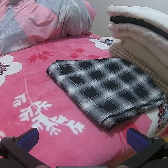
please estimate depth for the folded black-and-white plaid garment at 105,89
In centimetres, please. Just the number.
33.1
Is the gap between the camera and the point at 164,65 smaller than 80 centimetres? Yes or no?
Yes
What distance separates the point at 13,17 from the folded black-and-white plaid garment at 105,89 (centimetres)? Just the number.
59.6
